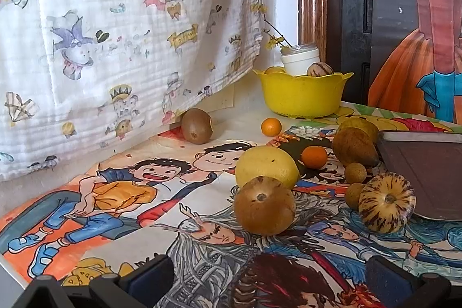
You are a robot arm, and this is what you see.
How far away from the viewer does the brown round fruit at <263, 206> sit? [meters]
0.228 meters
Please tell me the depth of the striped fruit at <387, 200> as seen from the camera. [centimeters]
23.1 centimeters
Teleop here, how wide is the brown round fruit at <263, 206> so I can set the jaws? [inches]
1.9 inches
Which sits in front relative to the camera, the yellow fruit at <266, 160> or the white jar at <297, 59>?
the yellow fruit
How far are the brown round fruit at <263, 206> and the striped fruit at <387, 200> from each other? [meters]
0.101 meters
